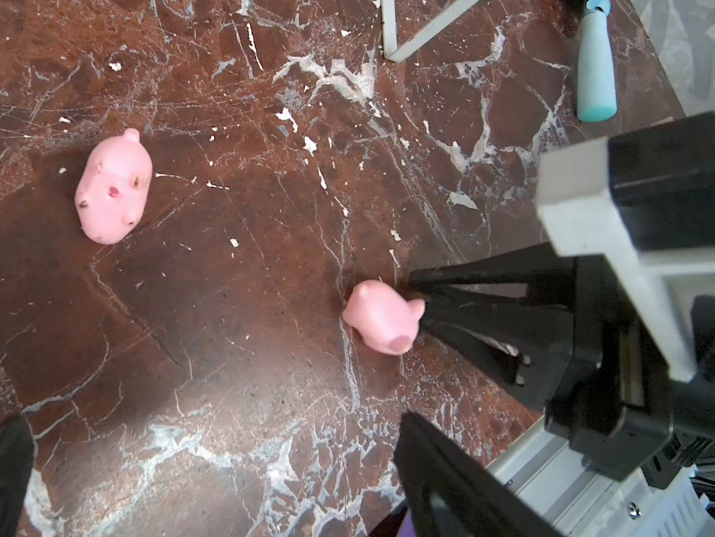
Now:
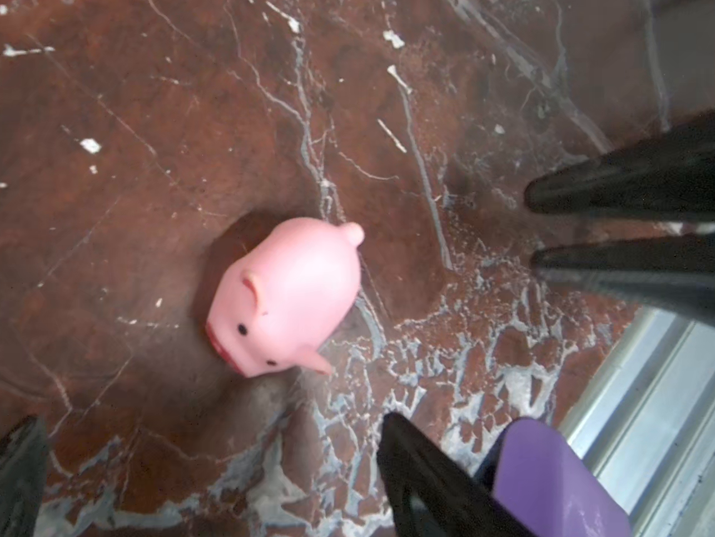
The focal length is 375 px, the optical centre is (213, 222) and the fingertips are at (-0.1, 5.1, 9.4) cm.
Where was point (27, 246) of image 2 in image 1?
[193, 283]
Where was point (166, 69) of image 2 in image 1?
[278, 215]
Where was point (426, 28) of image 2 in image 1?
[414, 235]
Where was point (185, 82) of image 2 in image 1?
[286, 224]
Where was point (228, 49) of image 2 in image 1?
[310, 215]
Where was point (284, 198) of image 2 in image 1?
[321, 302]
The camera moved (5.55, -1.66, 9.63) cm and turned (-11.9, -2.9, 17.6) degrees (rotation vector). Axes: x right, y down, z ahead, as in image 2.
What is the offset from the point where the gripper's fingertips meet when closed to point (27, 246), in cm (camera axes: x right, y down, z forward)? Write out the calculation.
In image 1: (193, 283)
Lens distortion: small
Corrected for the turn = (193, 283) rotated by (11.9, 2.9, -17.6) degrees = (219, 206)
Shift in x = 219 − 27 = 192 px
Pixels from centre = 219 − 213 = 6 px
Depth = (focal length × move right − pixels from centre × move ahead) / shift = (375 × 5.55 − 6 × 9.63) / 192 = (2081.25 − 57.78) / 192 = 2023.47 / 192 = 10.5 cm
Right of the camera = (x − centre x) × depth / focal length = (27 − 213) × 10.5 / 375 = -5.2 cm
Down from the camera = (y − centre y) × depth / focal length = (246 − 222) × 10.5 / 375 = 0.7 cm
Offset = (right, down, depth) − fingertips = (-5.2, 0.7, 10.5) − (-0.1, 5.1, 9.4) = (-5.1, -4.4, 1.1) cm
Would the fingertips close on that exact spot? no
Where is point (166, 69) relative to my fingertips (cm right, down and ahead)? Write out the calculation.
In image 1: (278, 215)
Lens distortion: small
Corrected for the turn = (278, 215) rotated by (11.9, 2.9, -17.6) degrees = (282, 113)
Shift in x = 282 − 166 = 116 px
Pixels from centre = 282 − 213 = 69 px
Depth = (focal length × move right − pixels from centre × move ahead) / shift = (375 × 5.55 − 69 × 9.63) / 116 = (2081.25 − 664.47) / 116 = 1416.78 / 116 = 12.2 cm
Right of the camera ≈ -1.5 cm
Down from the camera ≈ -4.6 cm
Offset = (right, down, depth) − fingertips = (-1.5, -4.6, 12.2) − (-0.1, 5.1, 9.4) = (-1.4, -9.7, 2.8) cm
Would the fingertips close on that exact spot? no
